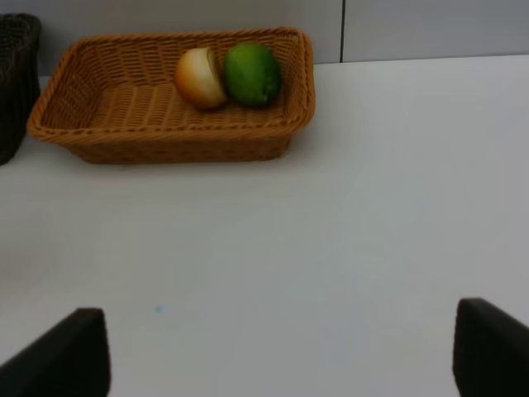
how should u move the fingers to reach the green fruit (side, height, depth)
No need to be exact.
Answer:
Left by 1 cm / up by 0 cm / forward by 44 cm
